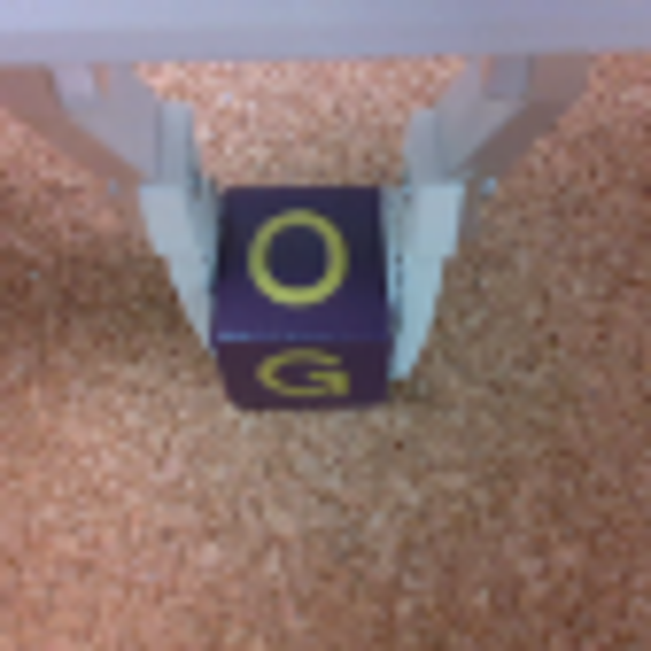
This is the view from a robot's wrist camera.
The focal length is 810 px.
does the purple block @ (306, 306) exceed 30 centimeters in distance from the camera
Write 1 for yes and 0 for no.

0

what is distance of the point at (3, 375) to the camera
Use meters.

0.191 meters

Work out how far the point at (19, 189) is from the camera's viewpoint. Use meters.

0.216 meters

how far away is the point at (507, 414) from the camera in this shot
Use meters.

0.181 meters

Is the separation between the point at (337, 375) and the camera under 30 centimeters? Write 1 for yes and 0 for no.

1

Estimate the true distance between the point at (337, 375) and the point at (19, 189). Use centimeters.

10.3 centimeters

